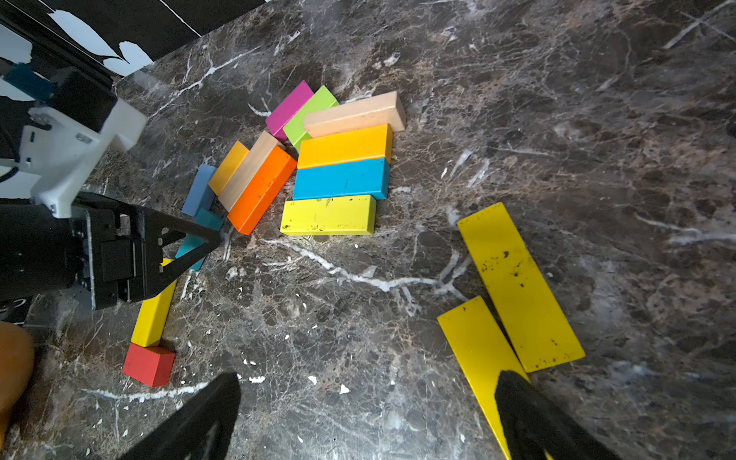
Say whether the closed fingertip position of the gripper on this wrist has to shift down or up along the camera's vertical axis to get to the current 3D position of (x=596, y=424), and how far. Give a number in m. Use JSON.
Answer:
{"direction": "down", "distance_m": 0.041}

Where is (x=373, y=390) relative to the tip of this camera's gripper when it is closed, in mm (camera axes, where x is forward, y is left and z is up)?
(89, -6, -52)

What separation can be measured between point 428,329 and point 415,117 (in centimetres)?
16.4

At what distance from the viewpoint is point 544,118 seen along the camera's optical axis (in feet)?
0.600

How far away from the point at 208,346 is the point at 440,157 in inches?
10.84

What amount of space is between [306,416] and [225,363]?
0.098 meters

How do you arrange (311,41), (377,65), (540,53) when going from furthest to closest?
(311,41), (377,65), (540,53)

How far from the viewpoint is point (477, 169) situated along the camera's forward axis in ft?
0.635

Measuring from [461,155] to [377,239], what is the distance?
0.295 ft

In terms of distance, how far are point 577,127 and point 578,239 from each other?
0.072 m

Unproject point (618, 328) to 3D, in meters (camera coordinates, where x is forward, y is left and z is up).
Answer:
(0.140, -0.138, -0.047)

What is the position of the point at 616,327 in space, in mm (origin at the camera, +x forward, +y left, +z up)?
(141, -138, -47)

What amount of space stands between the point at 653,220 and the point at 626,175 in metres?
0.028

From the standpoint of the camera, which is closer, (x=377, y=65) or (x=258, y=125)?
(x=377, y=65)

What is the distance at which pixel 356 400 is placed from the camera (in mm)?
187

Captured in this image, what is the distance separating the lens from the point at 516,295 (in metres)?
0.151

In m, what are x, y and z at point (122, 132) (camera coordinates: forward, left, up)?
(0.190, 0.178, 0.072)

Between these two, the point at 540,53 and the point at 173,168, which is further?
the point at 173,168

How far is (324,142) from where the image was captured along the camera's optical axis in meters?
0.242

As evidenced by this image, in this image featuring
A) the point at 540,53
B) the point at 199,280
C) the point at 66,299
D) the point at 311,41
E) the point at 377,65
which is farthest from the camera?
the point at 66,299

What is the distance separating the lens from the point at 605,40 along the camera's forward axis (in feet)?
0.587

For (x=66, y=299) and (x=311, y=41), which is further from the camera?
(x=66, y=299)

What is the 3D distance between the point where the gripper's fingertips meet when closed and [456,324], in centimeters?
8.7

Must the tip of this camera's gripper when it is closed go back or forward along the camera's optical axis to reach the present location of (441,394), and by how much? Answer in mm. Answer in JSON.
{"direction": "forward", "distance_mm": 71}

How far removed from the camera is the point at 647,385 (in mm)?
131

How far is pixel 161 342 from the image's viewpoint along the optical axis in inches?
11.38

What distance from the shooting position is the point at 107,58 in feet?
1.822
